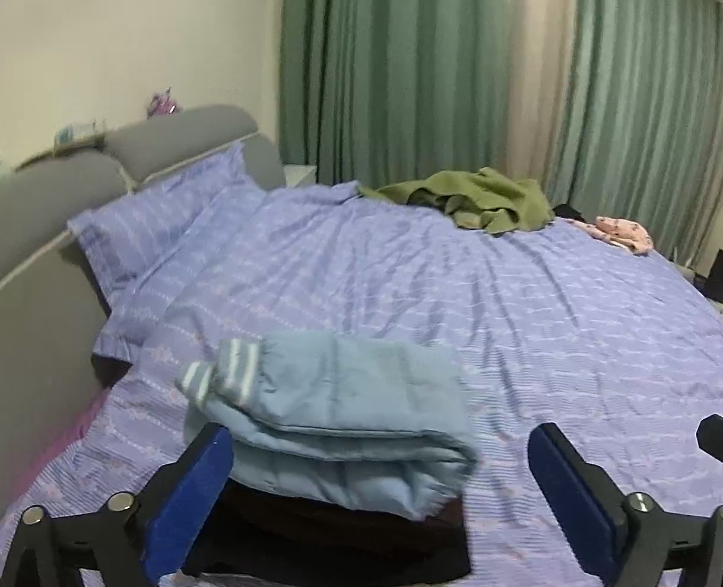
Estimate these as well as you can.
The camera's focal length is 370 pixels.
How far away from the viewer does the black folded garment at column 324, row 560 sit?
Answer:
31.0 centimetres
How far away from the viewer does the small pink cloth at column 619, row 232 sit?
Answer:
136.7 centimetres
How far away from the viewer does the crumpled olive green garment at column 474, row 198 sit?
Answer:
129.4 centimetres
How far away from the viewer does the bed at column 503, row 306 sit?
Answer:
80.6 centimetres
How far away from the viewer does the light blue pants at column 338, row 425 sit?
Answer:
28.0 centimetres
